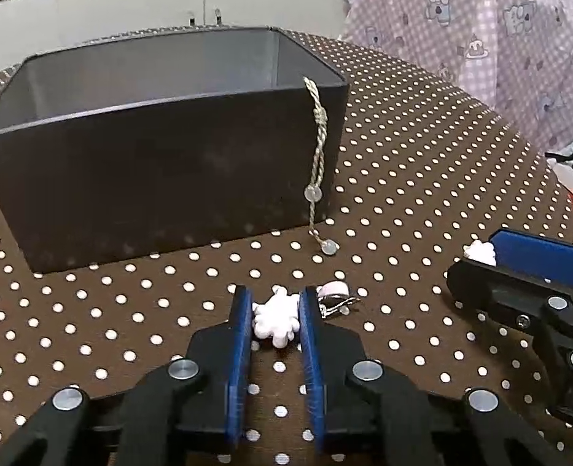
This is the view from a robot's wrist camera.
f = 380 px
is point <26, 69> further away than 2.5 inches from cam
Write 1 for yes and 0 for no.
1
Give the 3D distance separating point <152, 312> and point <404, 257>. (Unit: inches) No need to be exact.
4
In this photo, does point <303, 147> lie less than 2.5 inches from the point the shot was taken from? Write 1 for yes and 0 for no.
0
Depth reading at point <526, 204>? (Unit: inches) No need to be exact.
8
